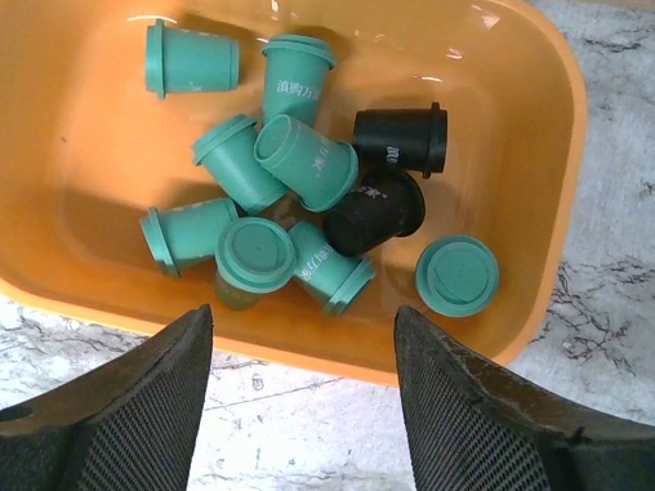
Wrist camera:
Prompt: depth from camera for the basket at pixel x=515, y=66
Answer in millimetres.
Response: 230 millimetres

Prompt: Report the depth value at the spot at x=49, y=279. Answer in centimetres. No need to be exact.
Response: 21 centimetres

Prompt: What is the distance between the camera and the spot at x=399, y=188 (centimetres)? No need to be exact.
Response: 23 centimetres

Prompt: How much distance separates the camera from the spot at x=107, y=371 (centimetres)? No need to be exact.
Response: 9 centimetres

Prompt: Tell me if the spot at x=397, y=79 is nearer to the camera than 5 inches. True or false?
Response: false

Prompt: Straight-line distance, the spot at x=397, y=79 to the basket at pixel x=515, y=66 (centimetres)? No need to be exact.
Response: 6 centimetres

